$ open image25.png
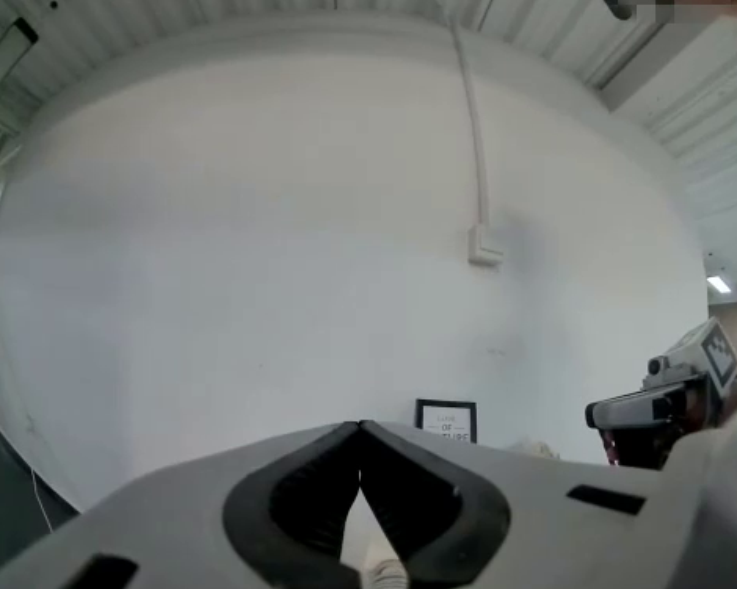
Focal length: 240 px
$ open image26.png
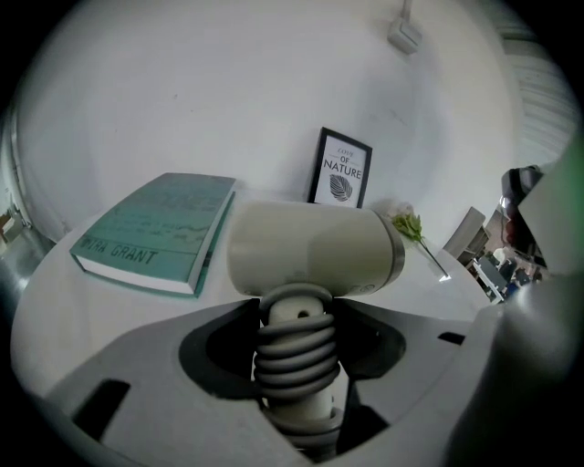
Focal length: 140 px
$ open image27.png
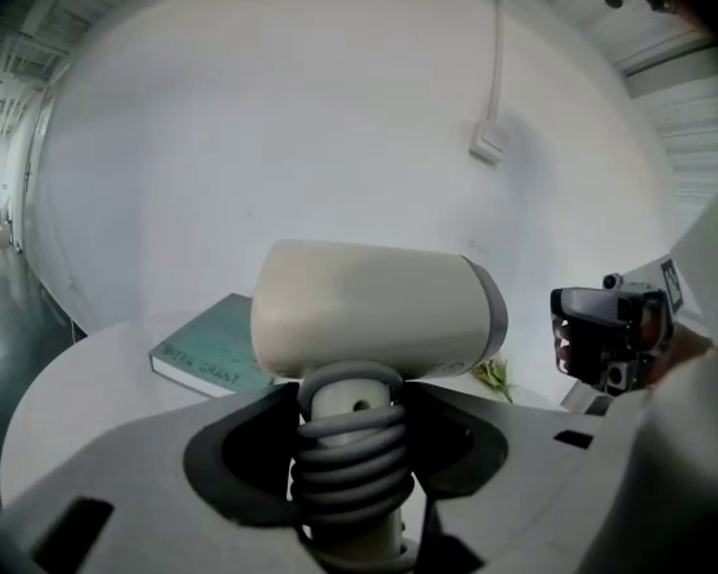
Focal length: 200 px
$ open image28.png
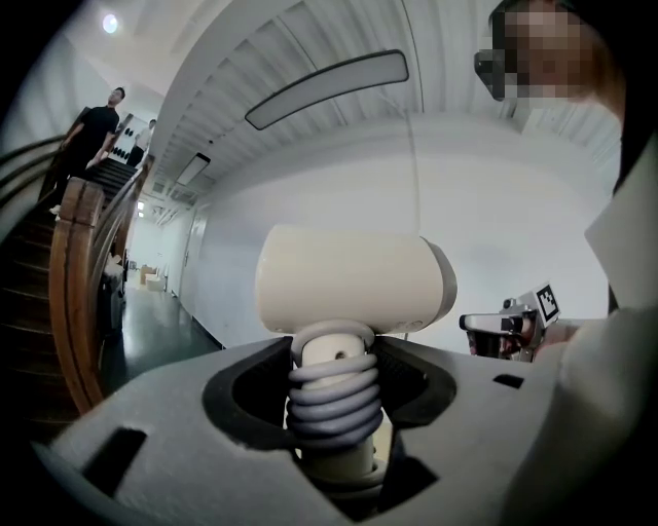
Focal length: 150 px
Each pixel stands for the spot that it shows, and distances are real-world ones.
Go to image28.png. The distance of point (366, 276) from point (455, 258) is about 0.947m.
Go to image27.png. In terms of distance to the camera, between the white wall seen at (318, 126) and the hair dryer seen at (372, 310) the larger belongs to the white wall.
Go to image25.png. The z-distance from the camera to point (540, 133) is 0.696m.
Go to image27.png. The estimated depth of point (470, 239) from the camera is 0.475m.
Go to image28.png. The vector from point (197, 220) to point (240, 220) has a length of 1.954m.
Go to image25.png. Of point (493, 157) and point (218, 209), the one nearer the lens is point (218, 209).
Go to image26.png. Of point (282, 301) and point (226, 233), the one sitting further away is point (226, 233).
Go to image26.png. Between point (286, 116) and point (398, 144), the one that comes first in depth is point (286, 116).
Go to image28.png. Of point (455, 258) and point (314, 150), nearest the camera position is point (455, 258).
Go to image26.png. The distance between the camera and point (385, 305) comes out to 0.149m.
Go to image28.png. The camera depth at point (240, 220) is 1.756m.
